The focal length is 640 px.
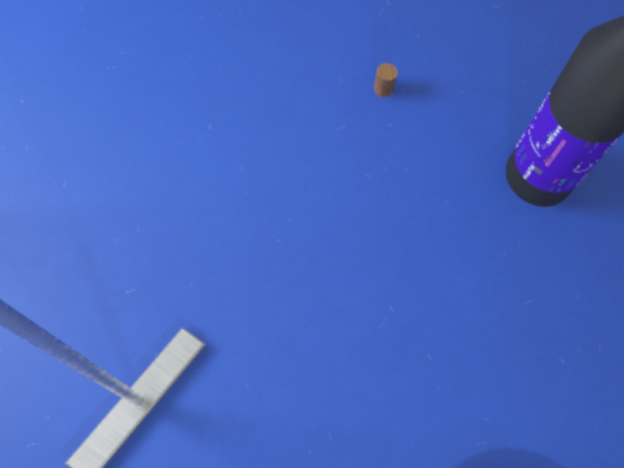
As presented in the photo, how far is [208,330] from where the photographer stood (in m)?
0.698

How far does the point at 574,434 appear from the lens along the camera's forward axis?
2.161ft

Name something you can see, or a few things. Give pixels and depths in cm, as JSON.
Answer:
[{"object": "bottle", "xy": [594, 101], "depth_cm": 56.4}, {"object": "cylinder", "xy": [385, 80], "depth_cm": 78.1}]

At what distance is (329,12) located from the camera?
0.865m

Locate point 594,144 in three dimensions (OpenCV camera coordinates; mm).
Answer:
(286, -91, 619)

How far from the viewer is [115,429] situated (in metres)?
0.648

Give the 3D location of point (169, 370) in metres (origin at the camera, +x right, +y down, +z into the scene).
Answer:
(-0.140, 0.136, 0.670)

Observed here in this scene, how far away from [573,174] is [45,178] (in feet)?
1.940

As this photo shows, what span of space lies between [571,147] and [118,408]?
52.1 centimetres

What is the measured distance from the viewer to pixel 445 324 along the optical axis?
2.304ft

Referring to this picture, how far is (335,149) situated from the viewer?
78.4 centimetres

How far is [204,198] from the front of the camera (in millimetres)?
756

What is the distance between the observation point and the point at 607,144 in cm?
62.3
